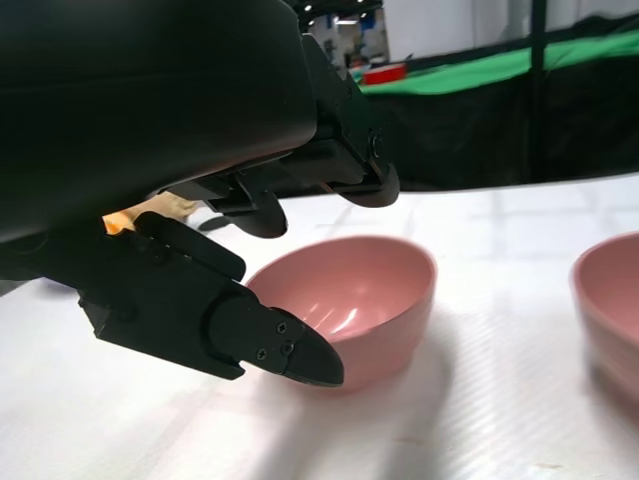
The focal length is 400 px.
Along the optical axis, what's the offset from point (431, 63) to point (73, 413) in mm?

about -928 mm

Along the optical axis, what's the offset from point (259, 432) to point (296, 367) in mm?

about -97 mm

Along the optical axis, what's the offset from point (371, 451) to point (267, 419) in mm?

about 30 mm

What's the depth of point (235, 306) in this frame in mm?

about 100 mm

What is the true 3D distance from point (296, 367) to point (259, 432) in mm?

about 121 mm

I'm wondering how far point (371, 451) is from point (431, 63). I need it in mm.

about 1216 mm

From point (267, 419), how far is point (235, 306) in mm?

about 144 mm

